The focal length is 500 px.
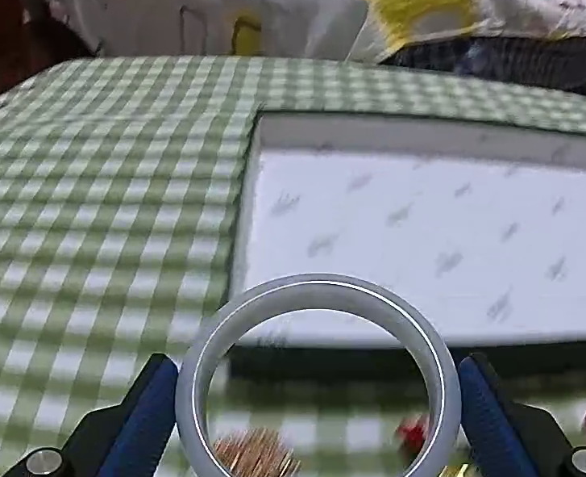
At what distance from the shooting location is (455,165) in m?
0.365

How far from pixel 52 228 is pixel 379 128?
24.1cm

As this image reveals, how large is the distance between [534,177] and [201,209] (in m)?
0.253

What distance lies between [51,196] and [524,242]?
12.79 inches

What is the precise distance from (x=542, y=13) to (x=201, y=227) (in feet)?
2.674

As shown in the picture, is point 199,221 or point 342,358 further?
point 199,221

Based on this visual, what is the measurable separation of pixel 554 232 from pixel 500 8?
558 mm

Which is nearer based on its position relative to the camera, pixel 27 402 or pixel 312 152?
pixel 27 402

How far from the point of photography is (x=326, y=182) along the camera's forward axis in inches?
13.37

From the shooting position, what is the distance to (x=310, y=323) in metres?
0.248

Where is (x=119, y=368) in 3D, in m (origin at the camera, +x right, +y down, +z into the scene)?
(-0.084, 0.062, 0.224)

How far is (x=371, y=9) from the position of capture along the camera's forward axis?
53.8 centimetres

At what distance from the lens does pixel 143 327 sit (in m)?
0.244

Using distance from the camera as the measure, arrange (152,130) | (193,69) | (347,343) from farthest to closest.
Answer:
(193,69) > (152,130) > (347,343)

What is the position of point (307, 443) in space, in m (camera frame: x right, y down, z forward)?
(0.005, 0.087, 0.200)

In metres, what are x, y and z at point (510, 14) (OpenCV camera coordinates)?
(0.361, -0.376, 0.717)

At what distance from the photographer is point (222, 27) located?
2.532ft

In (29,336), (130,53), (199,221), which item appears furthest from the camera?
(130,53)

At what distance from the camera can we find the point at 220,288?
0.266 meters

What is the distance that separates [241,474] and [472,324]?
0.466 feet

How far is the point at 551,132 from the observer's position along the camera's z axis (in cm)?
35.9

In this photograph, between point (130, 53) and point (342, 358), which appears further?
point (130, 53)

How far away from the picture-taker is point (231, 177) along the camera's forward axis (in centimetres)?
34.4
